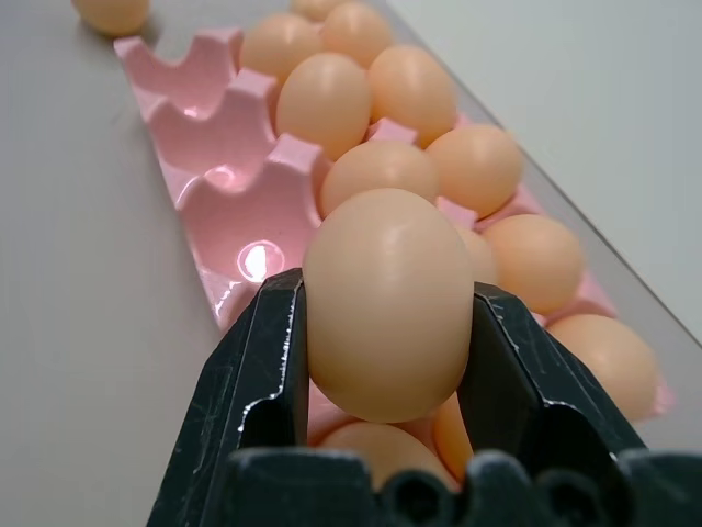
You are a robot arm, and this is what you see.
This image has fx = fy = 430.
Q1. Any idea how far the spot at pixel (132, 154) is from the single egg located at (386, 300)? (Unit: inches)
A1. Taking depth into account, the spot at pixel (132, 154) and the single egg located at (386, 300) are 6.9 inches apart.

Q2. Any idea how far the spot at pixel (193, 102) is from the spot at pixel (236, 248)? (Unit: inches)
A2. Taking depth into account, the spot at pixel (193, 102) and the spot at pixel (236, 248) are 3.6 inches apart.

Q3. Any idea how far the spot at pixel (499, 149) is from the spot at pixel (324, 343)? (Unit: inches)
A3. Taking depth into account, the spot at pixel (499, 149) and the spot at pixel (324, 343) are 5.6 inches apart.

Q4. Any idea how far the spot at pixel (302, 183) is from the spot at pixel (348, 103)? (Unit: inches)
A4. Taking depth into account, the spot at pixel (302, 183) and the spot at pixel (348, 103) are 1.8 inches apart.

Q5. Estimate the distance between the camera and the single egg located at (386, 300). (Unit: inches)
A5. The distance between the lens and the single egg located at (386, 300) is 3.1 inches.

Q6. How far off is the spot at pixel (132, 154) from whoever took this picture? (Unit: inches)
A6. The scene depth at the spot at pixel (132, 154) is 8.0 inches.

